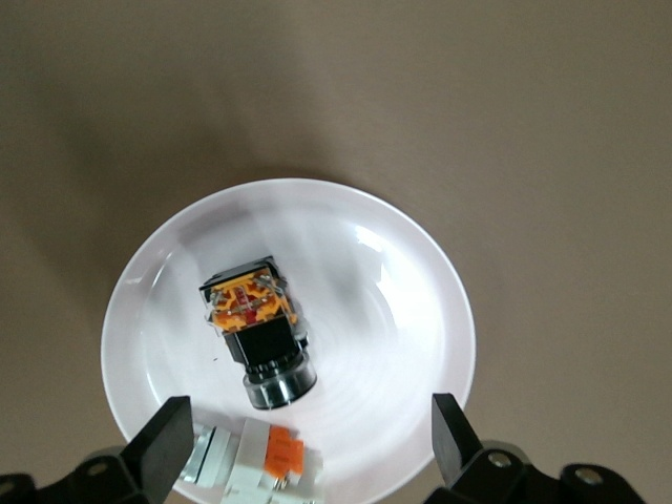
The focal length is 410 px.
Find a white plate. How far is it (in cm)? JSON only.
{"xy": [379, 293], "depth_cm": 20.9}
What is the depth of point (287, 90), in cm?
18.8
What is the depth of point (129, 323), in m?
0.20
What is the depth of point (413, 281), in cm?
20.7
